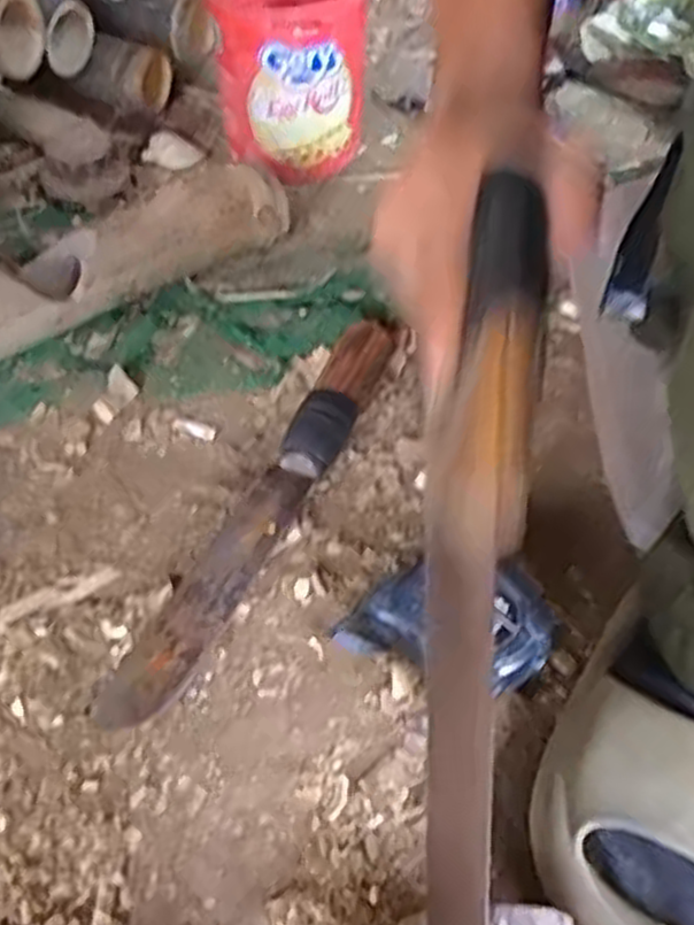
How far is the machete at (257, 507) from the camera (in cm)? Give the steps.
Endpoints: (389, 325), (112, 729)
True size ≈ 31.3 cm
Apparent size = sqrt((389 - 112)^2 + (729 - 325)^2) = 490 px
Focal length ≈ 890 px
Distance from the camera = focal length * true size / apparent size = 890 * 31.3 / 490 = 56.9 cm
